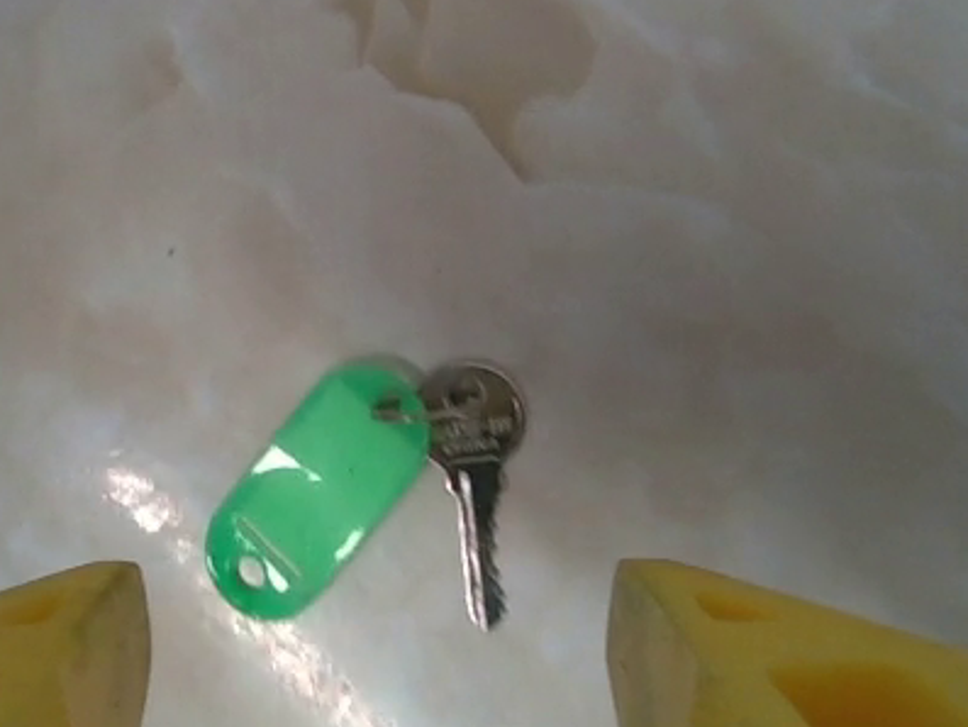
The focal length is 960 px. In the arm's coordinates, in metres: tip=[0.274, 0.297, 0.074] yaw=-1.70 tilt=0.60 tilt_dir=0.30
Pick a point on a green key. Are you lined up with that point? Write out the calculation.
Green key: pixel (337, 467)
Spot straight below the gripper: (482, 500)
Error right in the picture ≈ -0.023 m
Error up in the picture ≈ 0.005 m
Picture right, in the arm's axes = (cos(yaw), sin(yaw)) = (cos(-1.70), sin(-1.70)) = (-0.129, -0.992)
Picture up, in the arm's axes = (-sin(yaw), cos(yaw)) = (0.992, -0.129)
Move = error right × picture right + error up × picture up = -0.023 × (-0.129, -0.992) + 0.005 × (0.992, -0.129) = (0.008, 0.022) m
New position = tip + move = (0.274, 0.297) + (0.008, 0.022) = (0.282, 0.319) m
Length of the move = √(0.008² + 0.022²) = 0.023 m
Lined up (within 0.02 m)? 0.023 ≥ 0.02, so no
